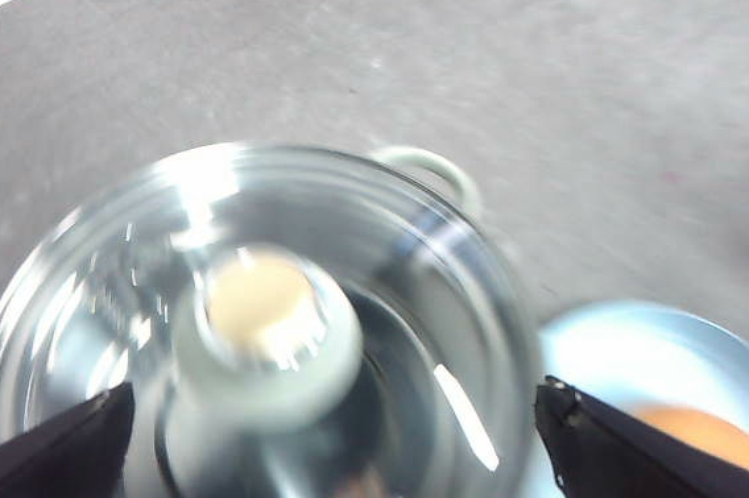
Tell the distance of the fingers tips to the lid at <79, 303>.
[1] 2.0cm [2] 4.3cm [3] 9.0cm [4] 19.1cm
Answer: [4] 19.1cm
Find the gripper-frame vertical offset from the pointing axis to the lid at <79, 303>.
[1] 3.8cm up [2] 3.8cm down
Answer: [2] 3.8cm down
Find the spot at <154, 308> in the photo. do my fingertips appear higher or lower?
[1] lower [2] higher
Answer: [1] lower
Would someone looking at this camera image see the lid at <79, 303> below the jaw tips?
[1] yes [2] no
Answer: [2] no
